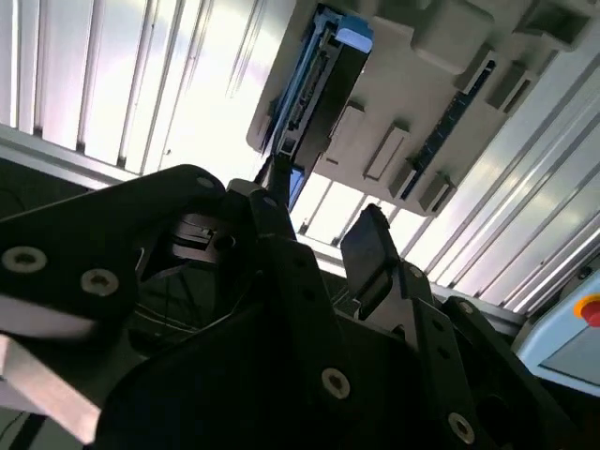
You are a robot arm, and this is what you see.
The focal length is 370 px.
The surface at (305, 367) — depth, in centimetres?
6.3 centimetres
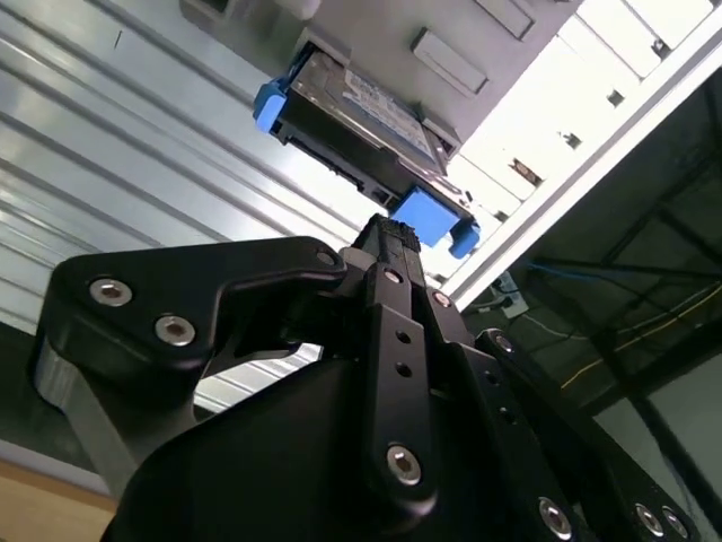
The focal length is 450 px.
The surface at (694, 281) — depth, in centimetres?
137.7 centimetres
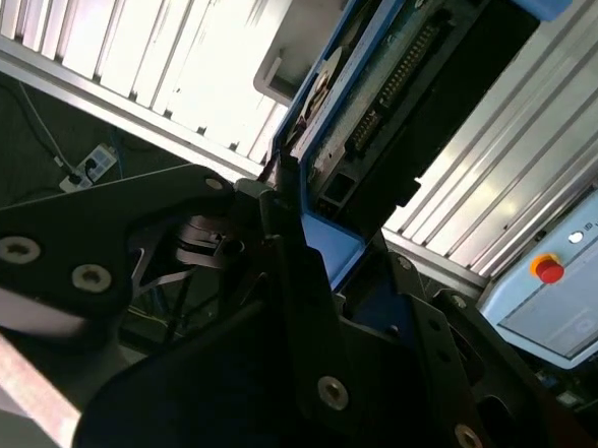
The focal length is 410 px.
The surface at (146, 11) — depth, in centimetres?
39.1 centimetres
